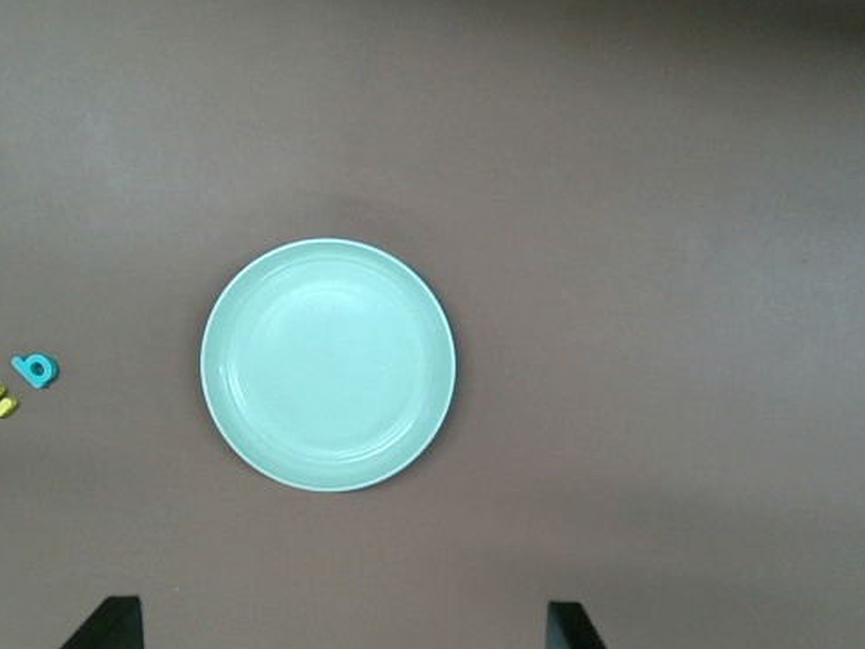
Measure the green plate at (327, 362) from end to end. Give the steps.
Physical size ~ 19.9 cm
Edge pixels: (201, 365), (454, 365)
Apparent size = 454 - 201 = 253 px
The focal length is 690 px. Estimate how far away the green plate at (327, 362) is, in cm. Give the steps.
Depth = focal length * physical size / apparent size = 690 * 19.9 / 253 = 54.3 cm
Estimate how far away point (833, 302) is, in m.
0.55
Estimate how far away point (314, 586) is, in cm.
57.9
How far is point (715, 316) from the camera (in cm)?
54.8
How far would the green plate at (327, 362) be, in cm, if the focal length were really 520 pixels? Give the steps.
Depth = focal length * physical size / apparent size = 520 * 19.9 / 253 = 40.9 cm
